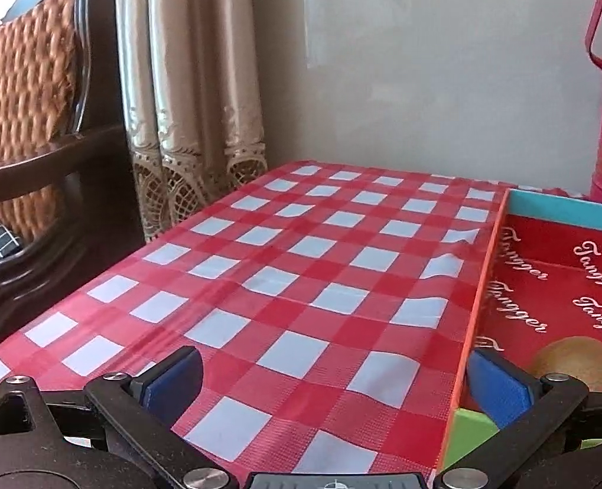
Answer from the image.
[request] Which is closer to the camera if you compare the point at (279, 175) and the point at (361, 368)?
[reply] point at (361, 368)
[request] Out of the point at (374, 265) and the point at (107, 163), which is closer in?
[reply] point at (374, 265)
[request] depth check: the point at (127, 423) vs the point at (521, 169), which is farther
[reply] point at (521, 169)
